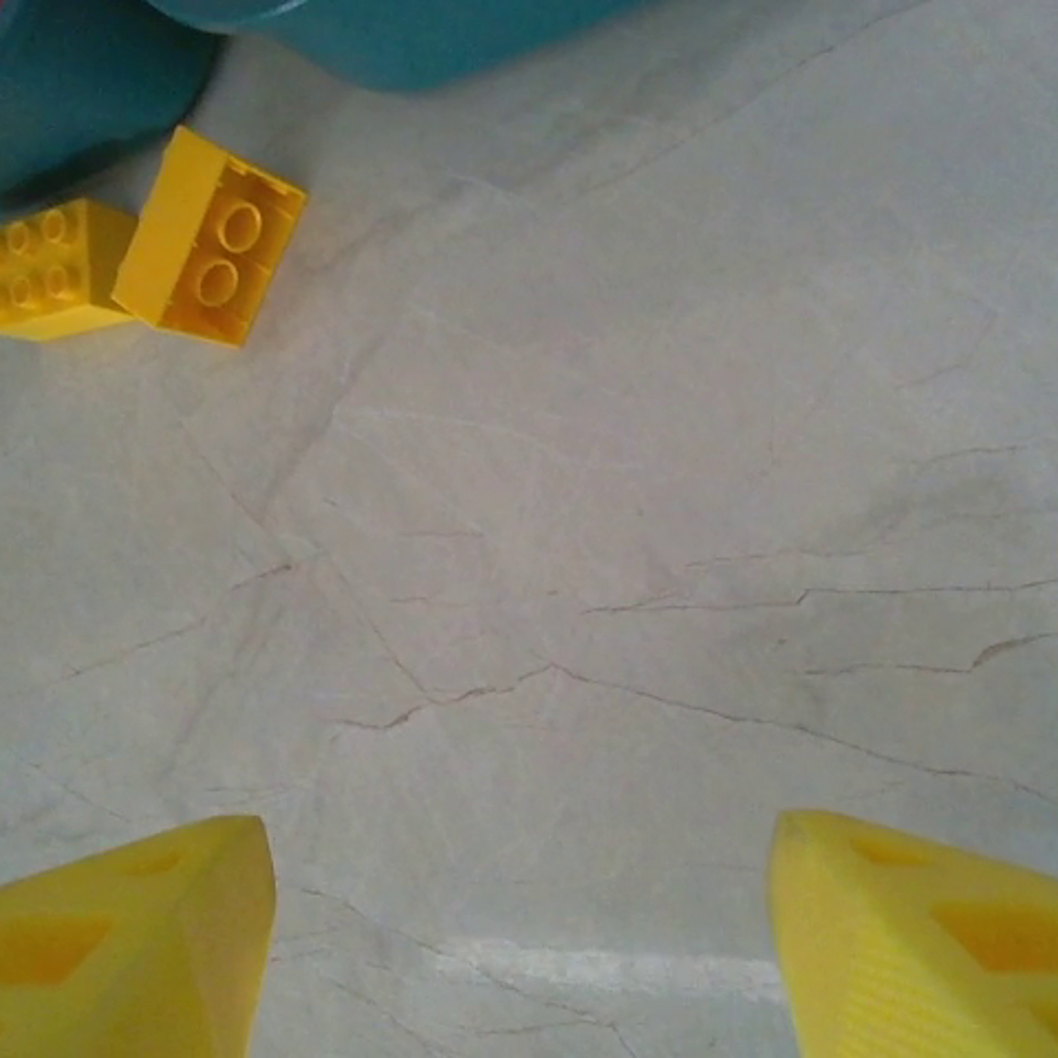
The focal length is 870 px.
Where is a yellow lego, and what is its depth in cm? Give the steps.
Location: (217, 219)
Edge pixels: (168, 329), (242, 162)
Apparent span = √((242 − 168)² + (329 − 162)²) = 183 px
True span ≈ 4.7 cm
Distance = focal length × true span / apparent span = 870 × 4.7 / 183 = 22.3 cm
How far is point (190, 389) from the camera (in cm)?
25.7
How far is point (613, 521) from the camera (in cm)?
20.1
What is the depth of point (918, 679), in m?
0.17
